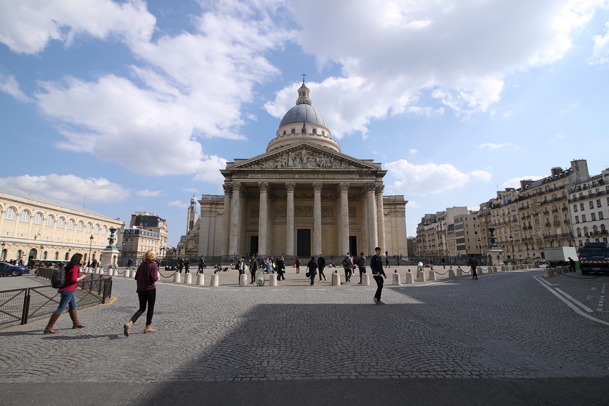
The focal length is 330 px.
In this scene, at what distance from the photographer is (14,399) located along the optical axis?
3773 mm

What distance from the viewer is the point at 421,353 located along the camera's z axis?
17.8 ft

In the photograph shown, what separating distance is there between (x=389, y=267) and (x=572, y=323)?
2687cm

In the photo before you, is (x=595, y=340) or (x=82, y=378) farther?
(x=595, y=340)

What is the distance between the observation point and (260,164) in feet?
140

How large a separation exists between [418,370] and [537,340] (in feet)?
10.5

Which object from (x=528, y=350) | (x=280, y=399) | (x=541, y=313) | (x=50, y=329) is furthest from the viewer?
(x=541, y=313)

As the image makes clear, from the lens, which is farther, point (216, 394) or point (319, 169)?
point (319, 169)

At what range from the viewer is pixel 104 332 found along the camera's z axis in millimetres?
6895

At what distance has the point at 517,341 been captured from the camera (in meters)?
6.16

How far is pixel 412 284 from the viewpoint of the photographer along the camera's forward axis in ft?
58.0

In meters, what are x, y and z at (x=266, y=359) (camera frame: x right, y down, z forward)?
(-0.60, 2.43, 5.15)

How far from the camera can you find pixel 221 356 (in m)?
5.31

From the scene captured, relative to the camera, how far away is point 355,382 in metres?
4.24

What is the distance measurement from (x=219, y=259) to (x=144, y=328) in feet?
115

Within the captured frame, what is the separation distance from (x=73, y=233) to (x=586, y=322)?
235 ft

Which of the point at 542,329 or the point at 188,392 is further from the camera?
the point at 542,329

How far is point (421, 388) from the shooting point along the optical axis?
13.4 feet

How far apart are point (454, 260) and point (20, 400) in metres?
42.9

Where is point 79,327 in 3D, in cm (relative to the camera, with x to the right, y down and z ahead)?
(-504, 279, 738)

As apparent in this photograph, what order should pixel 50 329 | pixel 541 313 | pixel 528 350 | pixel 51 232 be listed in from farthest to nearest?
pixel 51 232
pixel 541 313
pixel 50 329
pixel 528 350

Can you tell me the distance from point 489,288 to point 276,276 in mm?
10814

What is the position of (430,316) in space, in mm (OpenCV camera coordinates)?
(3211, 2902, 8422)
